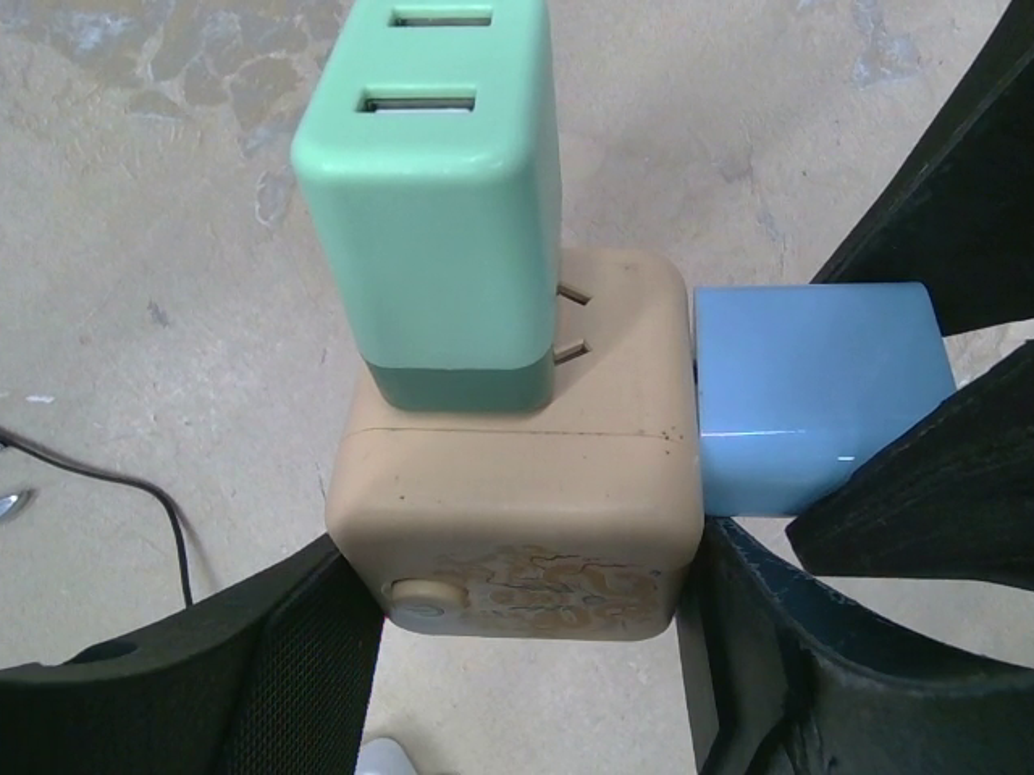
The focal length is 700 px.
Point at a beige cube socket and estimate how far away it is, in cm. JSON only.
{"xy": [516, 520], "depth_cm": 9.6}
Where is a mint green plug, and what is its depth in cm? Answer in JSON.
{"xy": [425, 157], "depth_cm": 6.8}
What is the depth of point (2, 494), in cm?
25.5
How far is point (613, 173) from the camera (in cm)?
27.0
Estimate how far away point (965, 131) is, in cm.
10.7
